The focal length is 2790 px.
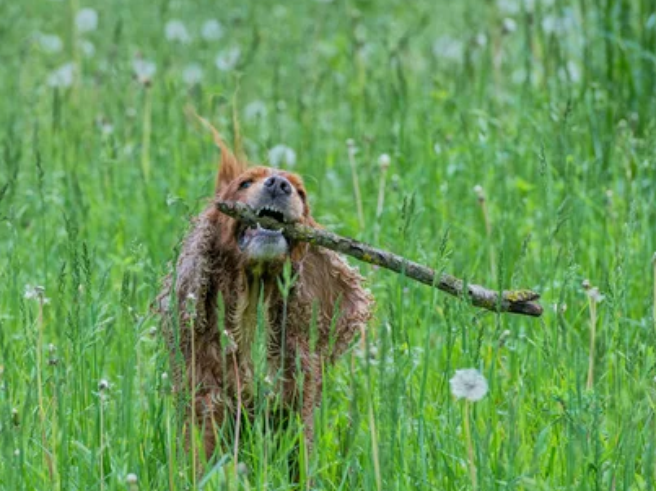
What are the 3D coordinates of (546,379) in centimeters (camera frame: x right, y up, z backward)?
(60, -37, -771)

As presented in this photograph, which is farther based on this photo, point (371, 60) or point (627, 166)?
point (371, 60)

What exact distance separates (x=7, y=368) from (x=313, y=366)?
856mm

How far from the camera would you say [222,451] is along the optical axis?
7.75 meters

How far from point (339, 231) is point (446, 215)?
2.33ft

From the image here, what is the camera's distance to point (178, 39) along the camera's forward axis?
1518cm

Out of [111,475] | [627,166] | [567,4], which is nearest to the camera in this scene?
[111,475]

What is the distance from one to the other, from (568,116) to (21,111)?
426cm

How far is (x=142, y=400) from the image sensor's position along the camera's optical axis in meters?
6.86

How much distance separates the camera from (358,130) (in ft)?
40.2

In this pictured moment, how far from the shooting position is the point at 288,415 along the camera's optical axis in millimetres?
7706

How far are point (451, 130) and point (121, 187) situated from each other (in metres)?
1.66

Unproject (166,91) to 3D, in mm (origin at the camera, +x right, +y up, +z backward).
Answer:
(-746, 712, -12906)

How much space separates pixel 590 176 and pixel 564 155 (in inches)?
52.5

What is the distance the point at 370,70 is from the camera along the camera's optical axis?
12984 mm

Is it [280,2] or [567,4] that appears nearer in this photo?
[567,4]

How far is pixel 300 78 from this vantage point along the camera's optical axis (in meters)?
13.9

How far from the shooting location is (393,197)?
1058 cm

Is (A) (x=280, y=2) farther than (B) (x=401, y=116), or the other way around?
(A) (x=280, y=2)

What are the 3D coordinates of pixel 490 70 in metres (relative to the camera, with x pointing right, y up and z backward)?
(0.81, 0.87, -13.92)

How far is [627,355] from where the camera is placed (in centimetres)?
727

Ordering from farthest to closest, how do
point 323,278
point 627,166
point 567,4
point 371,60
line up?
point 371,60, point 567,4, point 627,166, point 323,278

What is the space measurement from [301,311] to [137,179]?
3.55 m
